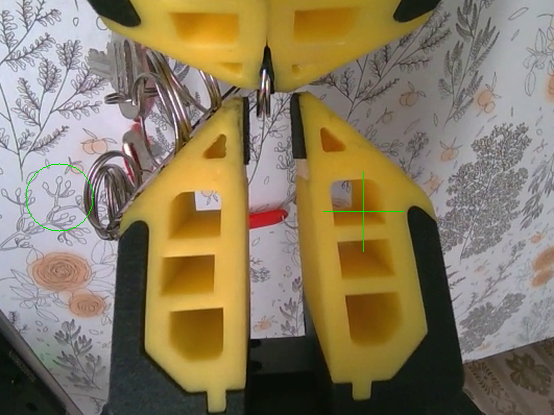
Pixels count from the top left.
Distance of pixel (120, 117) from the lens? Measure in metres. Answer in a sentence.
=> Pixel (120, 117) has a depth from the camera of 0.230 m.
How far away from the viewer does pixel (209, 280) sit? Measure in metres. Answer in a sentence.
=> Pixel (209, 280) is at a depth of 0.085 m.
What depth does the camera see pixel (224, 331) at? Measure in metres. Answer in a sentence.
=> Pixel (224, 331) has a depth from the camera of 0.085 m.
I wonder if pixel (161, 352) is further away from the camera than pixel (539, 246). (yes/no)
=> no
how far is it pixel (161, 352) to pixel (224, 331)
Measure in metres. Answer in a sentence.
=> Pixel (161, 352) and pixel (224, 331) are 0.013 m apart.
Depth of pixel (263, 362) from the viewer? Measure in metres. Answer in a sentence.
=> The range from the camera to pixel (263, 362) is 0.121 m.
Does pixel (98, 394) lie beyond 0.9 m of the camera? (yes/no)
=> no
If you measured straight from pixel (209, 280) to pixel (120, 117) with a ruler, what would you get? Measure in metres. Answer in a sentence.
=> The estimated distance from pixel (120, 117) to pixel (209, 280) is 0.176 m.
